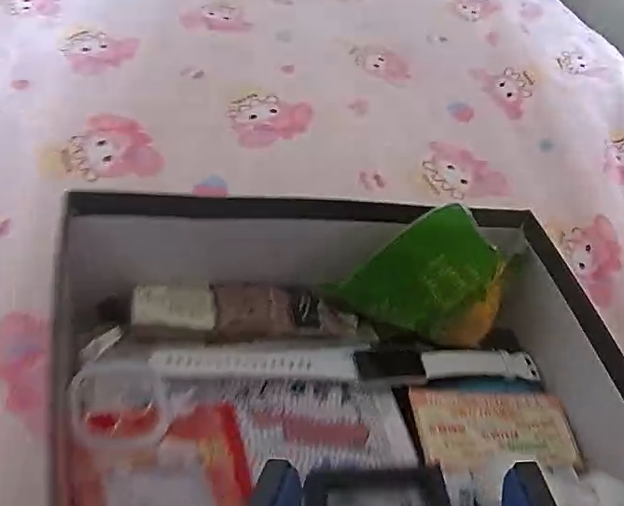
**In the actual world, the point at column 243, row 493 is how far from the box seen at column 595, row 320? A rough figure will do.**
22 cm.

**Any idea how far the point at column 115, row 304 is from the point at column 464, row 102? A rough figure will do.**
44 cm.

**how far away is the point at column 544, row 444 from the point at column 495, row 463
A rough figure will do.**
4 cm.

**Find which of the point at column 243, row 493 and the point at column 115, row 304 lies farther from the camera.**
The point at column 115, row 304.

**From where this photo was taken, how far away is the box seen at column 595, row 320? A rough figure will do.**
31 cm.

